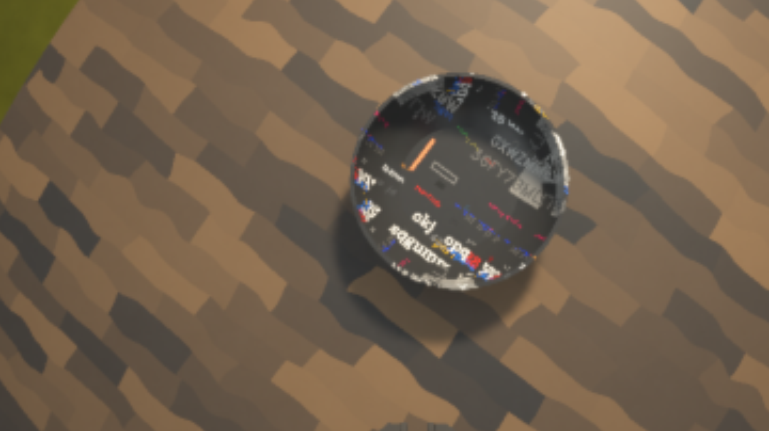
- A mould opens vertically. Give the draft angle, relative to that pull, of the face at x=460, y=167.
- about 90 degrees
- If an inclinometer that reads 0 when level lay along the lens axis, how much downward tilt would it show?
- about 82 degrees
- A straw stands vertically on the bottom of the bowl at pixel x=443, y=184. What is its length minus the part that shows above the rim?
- about 1 inch
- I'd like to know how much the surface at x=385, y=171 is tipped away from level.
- about 42 degrees
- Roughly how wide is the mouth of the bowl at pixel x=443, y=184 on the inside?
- about 3 inches
